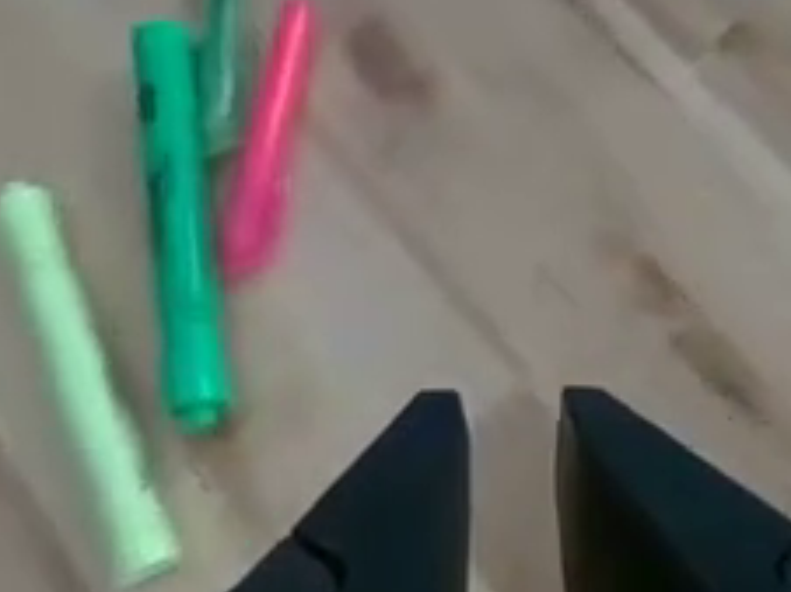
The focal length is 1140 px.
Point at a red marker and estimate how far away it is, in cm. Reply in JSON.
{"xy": [257, 201], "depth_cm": 32.4}
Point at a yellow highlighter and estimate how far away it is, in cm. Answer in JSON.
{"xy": [99, 429], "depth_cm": 30.4}
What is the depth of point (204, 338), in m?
0.308
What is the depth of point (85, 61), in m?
0.357
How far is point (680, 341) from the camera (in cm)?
30.0
